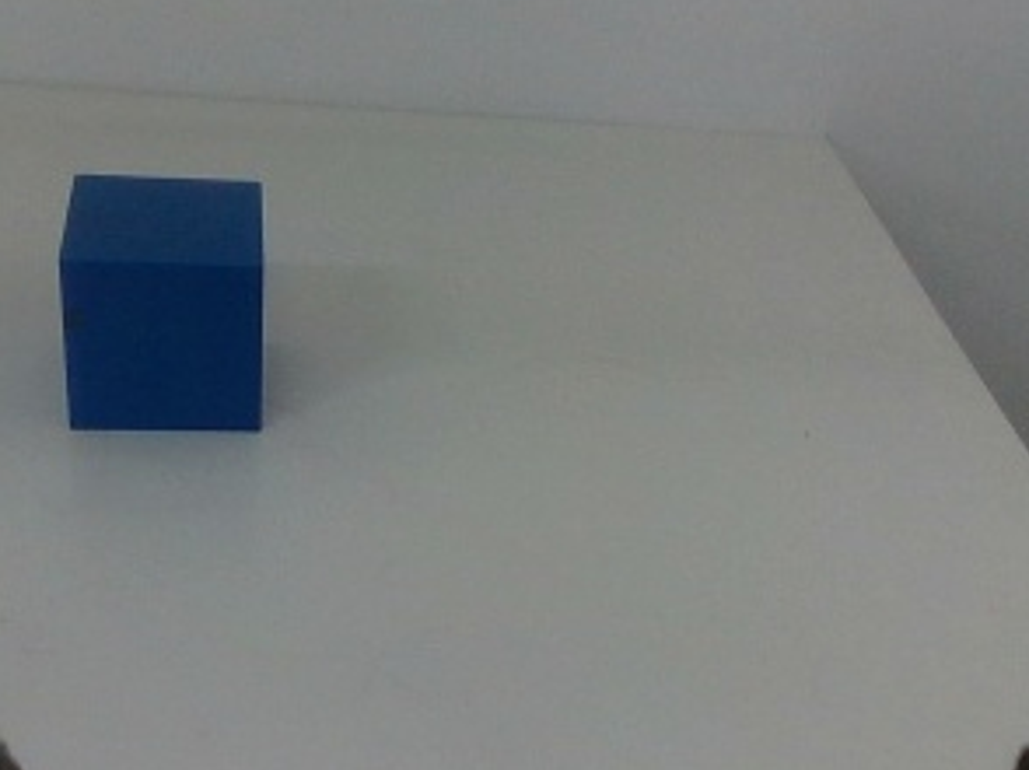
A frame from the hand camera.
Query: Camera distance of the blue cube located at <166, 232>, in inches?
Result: 16.6in
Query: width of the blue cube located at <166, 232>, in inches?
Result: 2.0in
